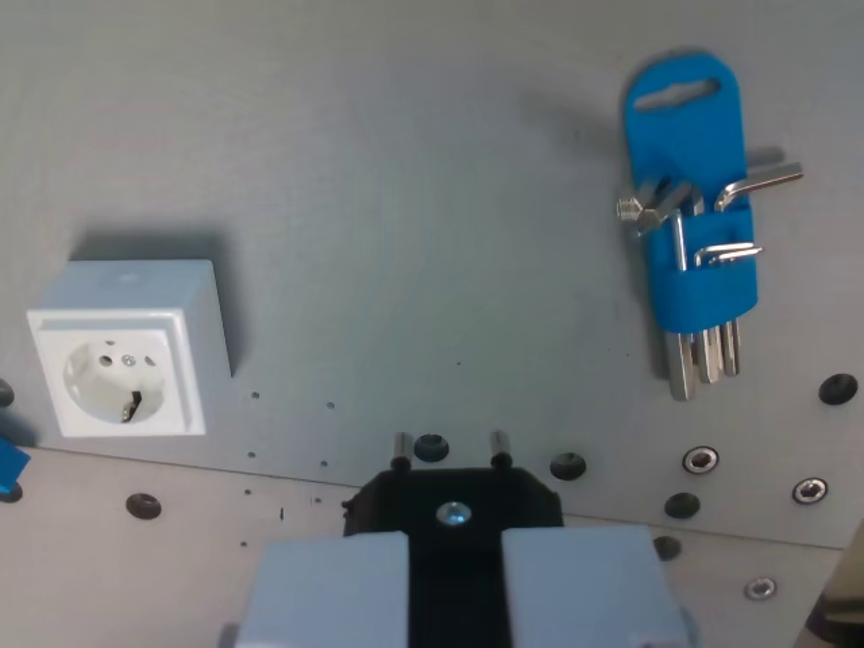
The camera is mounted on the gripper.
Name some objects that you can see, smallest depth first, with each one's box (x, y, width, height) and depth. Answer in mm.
blue plastic part: [625, 54, 134, 279]; 316 mm
blue hex key set: [618, 54, 185, 347]; 321 mm
white power socket: [27, 261, 203, 176]; 331 mm
blue plastic part: [0, 439, 30, 55]; 392 mm

